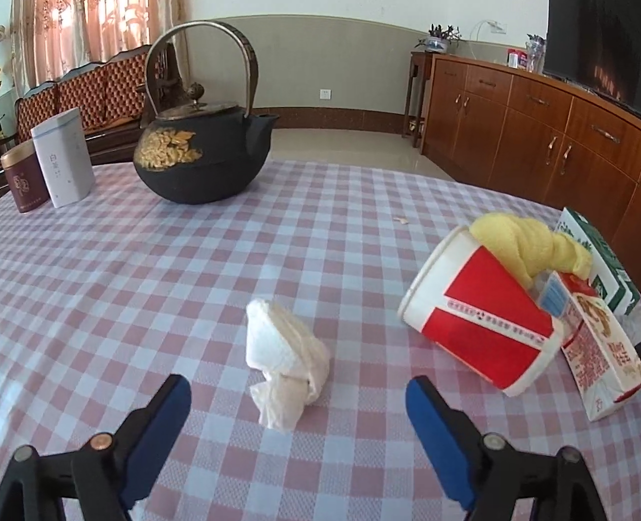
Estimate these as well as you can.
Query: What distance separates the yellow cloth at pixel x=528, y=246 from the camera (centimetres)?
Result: 18.5cm.
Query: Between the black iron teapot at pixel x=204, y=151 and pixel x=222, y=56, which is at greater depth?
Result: Pixel x=222, y=56.
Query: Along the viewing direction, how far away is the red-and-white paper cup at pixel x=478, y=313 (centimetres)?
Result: 12.9cm.
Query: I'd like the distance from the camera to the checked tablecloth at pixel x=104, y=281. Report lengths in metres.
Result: 0.197m.
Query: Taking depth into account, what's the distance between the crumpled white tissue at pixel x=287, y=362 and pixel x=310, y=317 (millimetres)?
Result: 62mm.
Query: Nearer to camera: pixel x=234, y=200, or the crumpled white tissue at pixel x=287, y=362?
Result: The crumpled white tissue at pixel x=287, y=362.
